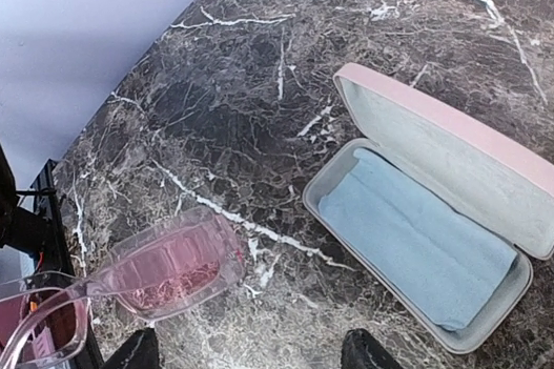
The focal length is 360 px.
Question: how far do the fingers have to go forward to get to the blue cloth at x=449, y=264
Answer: 8.4 cm.

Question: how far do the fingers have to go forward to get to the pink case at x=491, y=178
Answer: 8.7 cm.

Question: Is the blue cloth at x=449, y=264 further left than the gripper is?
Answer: No.

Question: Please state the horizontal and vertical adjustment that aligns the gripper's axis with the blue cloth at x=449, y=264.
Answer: 12.1 cm right, then 4.8 cm down.

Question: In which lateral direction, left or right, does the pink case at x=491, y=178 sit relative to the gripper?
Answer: Right.

